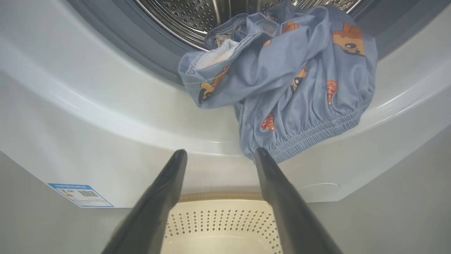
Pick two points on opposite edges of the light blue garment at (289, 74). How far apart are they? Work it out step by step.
Actual span ≈ 14.6 cm
Endpoints: (223, 106), (369, 36)
Span in the image = √((369 - 223)² + (106 - 36)²) = 162 px
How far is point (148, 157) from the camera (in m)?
0.214
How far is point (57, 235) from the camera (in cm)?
31.4
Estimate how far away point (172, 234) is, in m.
0.326
